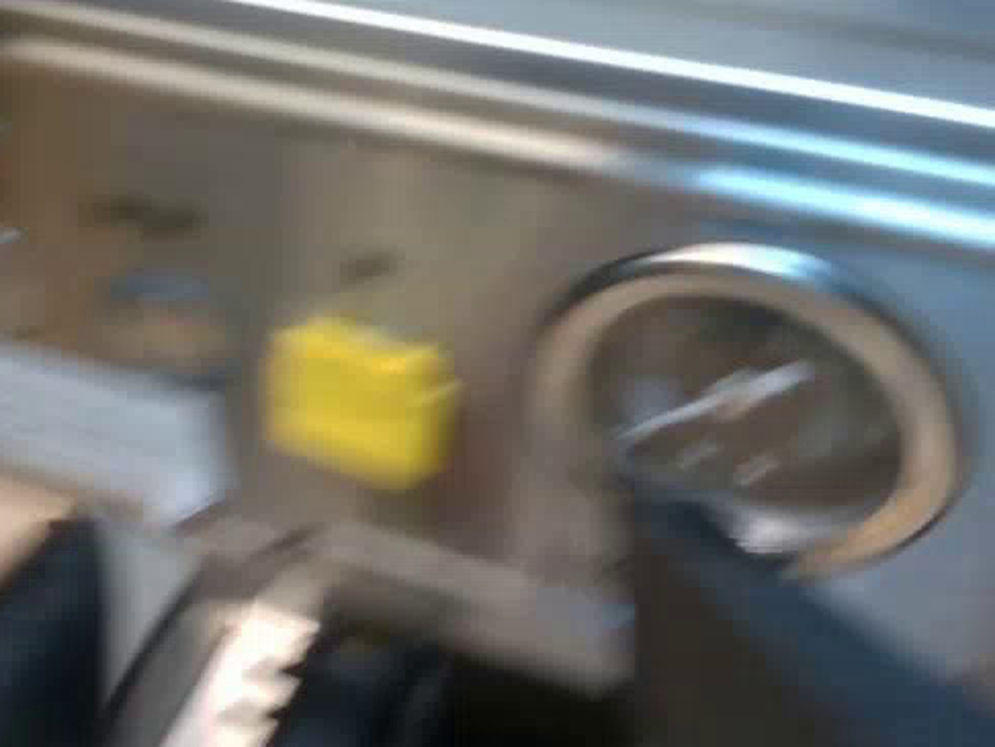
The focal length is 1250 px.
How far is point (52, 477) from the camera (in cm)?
20.0
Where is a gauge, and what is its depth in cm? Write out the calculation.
Pixel: (723, 375)
Opposite edges: (533, 407), (948, 407)
Apparent size = 948 - 533 = 415 px
True size ≈ 4.6 cm
Distance from the camera = focal length * true size / apparent size = 1250 * 4.6 / 415 = 13.9 cm
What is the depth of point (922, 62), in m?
0.13
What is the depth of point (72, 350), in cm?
17.9
